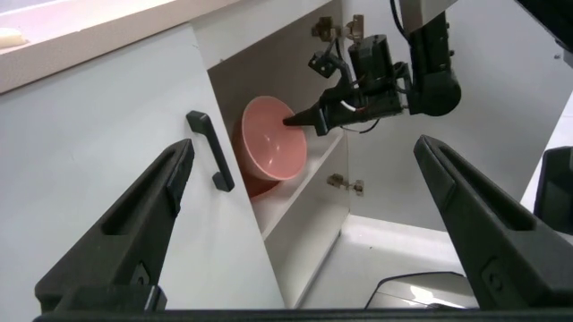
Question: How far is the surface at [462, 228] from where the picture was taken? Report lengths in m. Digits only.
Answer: 0.096

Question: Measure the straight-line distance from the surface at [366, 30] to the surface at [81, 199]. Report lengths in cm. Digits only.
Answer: 55.3

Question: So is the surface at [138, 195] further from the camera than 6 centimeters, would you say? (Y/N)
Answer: Y

